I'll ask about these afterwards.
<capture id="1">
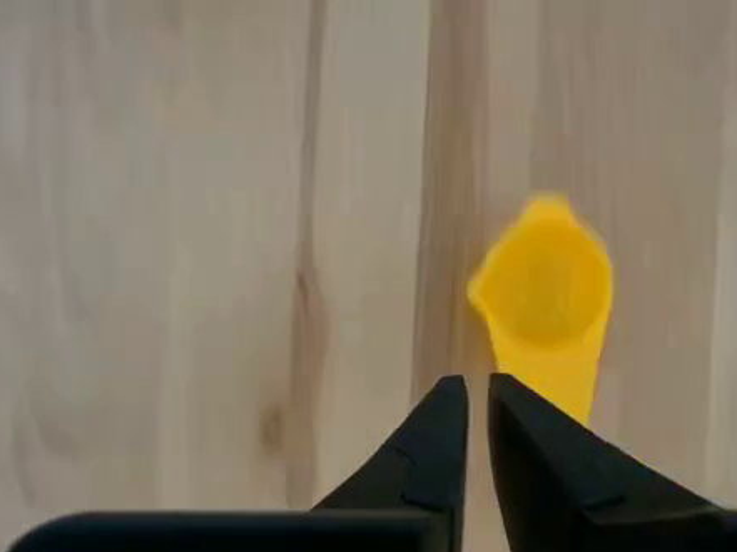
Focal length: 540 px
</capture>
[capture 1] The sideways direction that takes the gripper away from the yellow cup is left.
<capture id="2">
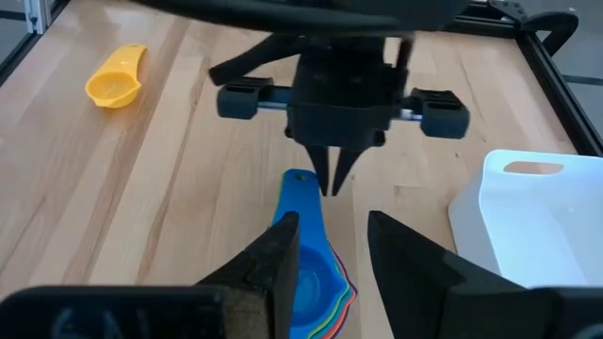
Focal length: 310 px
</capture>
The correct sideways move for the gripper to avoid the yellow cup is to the right.
